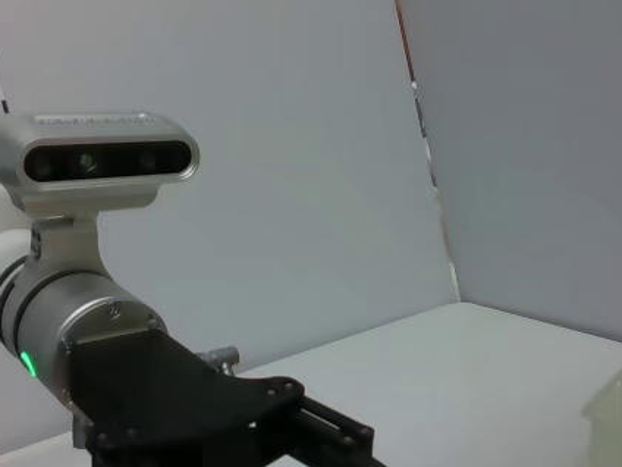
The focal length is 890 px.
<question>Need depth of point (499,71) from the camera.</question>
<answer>Roughly 80.4 cm.</answer>
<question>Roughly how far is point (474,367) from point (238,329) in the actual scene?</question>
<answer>I get 25.4 cm.</answer>
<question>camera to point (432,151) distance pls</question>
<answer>95.5 cm.</answer>
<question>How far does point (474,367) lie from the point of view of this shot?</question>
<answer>Roughly 75.7 cm.</answer>
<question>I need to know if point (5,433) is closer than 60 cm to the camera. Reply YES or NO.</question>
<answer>NO</answer>
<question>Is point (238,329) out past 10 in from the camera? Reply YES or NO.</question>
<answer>YES</answer>
